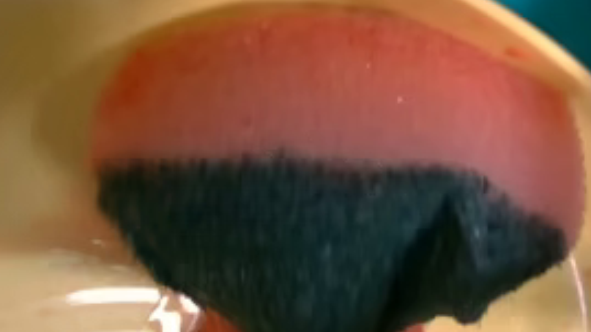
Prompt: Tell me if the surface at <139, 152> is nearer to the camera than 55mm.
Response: no

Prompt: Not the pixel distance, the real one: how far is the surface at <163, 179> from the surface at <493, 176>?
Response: 43mm

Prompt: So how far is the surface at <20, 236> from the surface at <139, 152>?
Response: 22mm

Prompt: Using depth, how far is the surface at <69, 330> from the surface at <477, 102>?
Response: 66mm

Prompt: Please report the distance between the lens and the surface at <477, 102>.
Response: 93mm

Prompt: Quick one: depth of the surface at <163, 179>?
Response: 88mm

